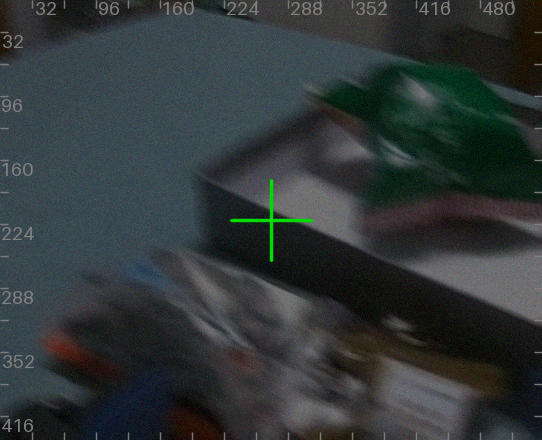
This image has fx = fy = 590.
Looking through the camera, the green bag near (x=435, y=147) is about 26.3 cm away.
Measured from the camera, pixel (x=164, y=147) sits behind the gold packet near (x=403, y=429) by 23.0 cm.
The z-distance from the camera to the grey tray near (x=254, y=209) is 26.5 cm.
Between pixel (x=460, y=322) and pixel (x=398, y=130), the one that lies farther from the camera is pixel (x=398, y=130).
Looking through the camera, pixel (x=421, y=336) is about 21.0 cm away.
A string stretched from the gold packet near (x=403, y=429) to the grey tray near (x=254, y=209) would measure 12.9 cm.
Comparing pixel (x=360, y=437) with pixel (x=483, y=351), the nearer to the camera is pixel (x=360, y=437).
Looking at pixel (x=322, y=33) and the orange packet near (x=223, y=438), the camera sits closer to the orange packet near (x=223, y=438).
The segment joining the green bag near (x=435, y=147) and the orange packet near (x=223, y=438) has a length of 16.2 cm.
